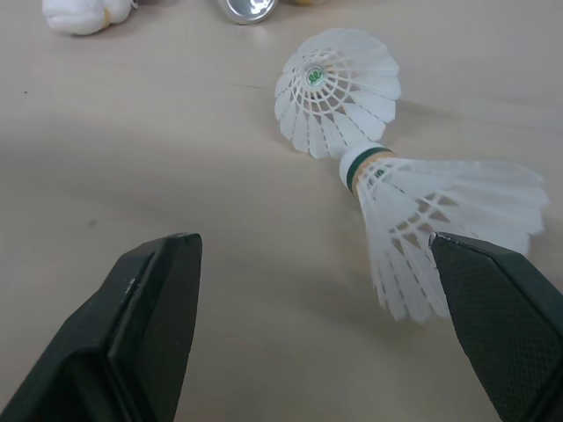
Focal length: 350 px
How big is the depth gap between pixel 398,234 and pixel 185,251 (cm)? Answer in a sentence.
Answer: Relative to pixel 185,251, pixel 398,234 is further back by 4.2 centimeters.
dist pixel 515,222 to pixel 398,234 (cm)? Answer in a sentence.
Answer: The actual distance between pixel 515,222 and pixel 398,234 is close to 4.6 centimeters.
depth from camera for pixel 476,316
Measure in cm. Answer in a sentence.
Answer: In this image, the depth of pixel 476,316 is roughly 7.8 centimeters.
